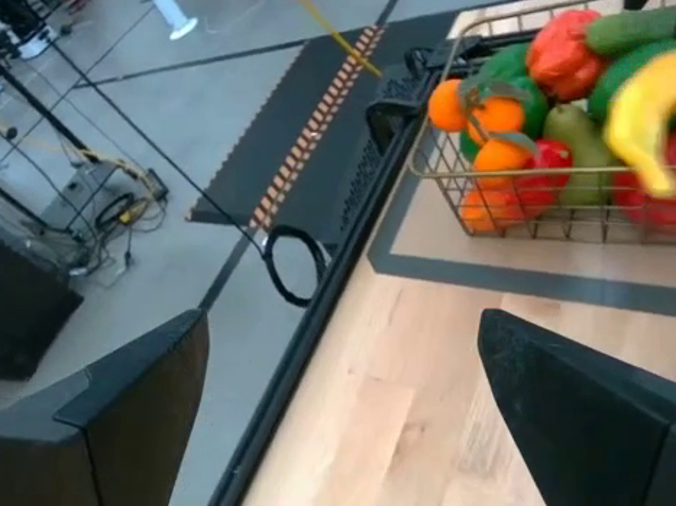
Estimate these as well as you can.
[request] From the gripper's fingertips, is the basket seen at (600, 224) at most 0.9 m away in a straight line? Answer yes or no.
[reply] yes
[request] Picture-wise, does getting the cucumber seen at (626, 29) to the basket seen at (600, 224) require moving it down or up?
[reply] down
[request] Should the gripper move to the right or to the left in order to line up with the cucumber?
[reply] right
